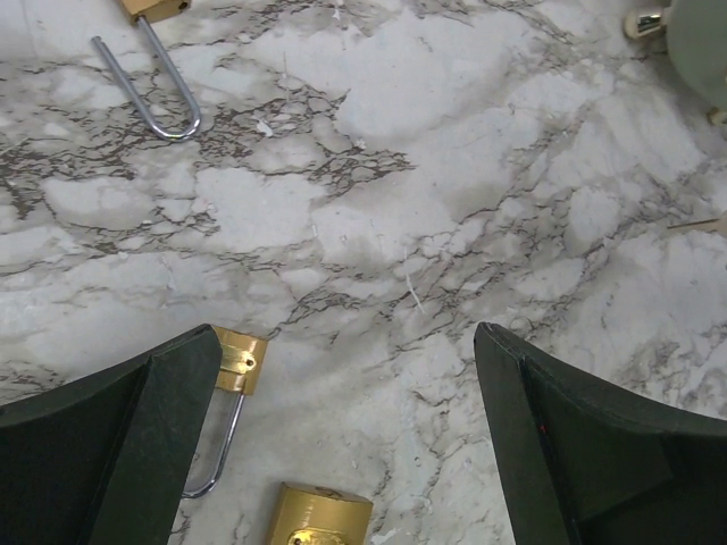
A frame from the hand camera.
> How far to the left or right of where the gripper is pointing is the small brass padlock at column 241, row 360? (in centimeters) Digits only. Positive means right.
-5
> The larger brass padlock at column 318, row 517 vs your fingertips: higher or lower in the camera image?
lower
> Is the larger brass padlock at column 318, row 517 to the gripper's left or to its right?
left
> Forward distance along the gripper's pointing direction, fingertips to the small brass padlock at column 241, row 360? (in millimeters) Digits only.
17
